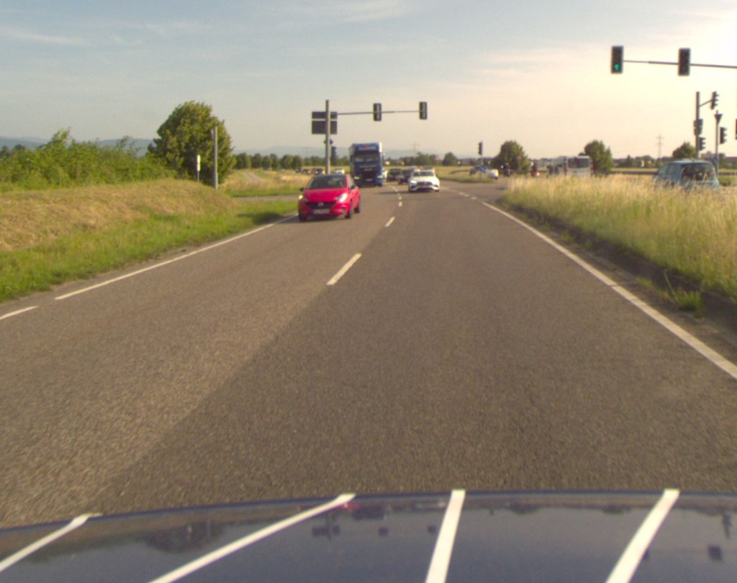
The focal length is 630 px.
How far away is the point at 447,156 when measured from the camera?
3024 inches

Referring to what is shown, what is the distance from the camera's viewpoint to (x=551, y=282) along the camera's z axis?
8.76m

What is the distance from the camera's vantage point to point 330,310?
793cm

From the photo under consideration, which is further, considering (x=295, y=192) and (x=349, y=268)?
(x=295, y=192)

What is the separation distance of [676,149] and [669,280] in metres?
72.8

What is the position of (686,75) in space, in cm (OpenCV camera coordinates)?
(1659, -1102, 2945)

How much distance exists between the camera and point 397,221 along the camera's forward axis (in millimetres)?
19690

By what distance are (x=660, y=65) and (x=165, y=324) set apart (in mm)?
30478

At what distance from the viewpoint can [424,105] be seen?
48740mm

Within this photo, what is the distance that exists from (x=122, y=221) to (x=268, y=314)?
9.62m

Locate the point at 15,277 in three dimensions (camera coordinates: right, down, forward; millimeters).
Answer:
(-5272, -306, 10658)

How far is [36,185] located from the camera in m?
17.9

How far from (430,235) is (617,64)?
21060mm

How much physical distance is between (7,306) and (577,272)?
793 cm

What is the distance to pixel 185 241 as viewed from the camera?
15663 millimetres

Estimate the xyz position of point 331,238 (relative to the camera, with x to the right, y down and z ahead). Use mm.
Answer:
(-795, -1359, 16035)

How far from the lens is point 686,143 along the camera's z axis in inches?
2707

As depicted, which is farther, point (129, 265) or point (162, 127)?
point (162, 127)

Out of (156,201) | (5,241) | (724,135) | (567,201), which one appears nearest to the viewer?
(5,241)

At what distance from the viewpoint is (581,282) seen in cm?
865

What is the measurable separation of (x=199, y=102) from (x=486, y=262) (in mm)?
42188

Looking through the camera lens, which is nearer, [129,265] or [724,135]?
[129,265]

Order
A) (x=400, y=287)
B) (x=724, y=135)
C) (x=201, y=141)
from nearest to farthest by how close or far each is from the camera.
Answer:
(x=400, y=287) < (x=724, y=135) < (x=201, y=141)
